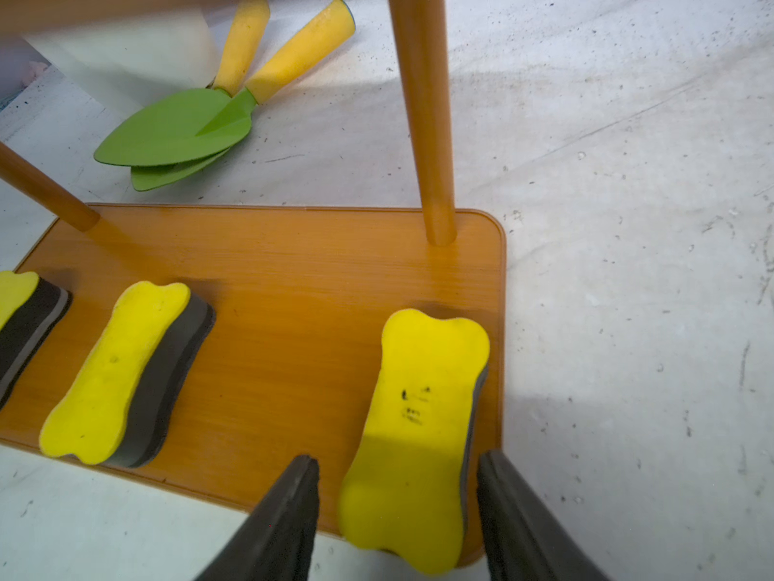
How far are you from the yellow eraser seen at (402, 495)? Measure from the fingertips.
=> Roughly 0.7 centimeters
